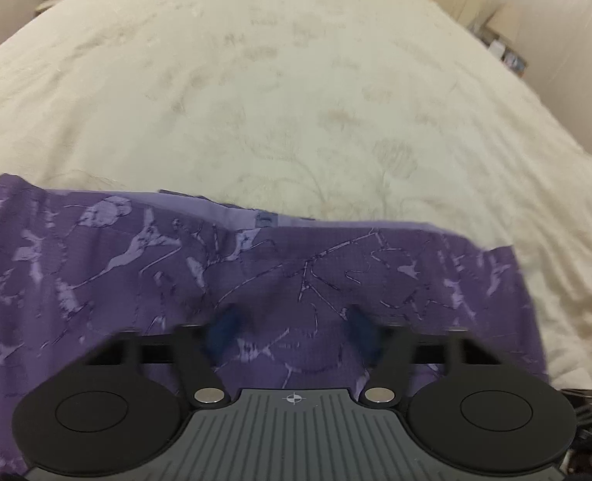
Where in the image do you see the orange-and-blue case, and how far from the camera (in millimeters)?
Not in the image.

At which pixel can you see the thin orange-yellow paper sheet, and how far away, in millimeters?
Thin orange-yellow paper sheet not found.

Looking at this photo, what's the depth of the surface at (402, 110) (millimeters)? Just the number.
323

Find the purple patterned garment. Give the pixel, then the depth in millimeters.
(257, 272), 161 mm

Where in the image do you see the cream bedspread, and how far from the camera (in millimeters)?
(296, 101), 279 mm

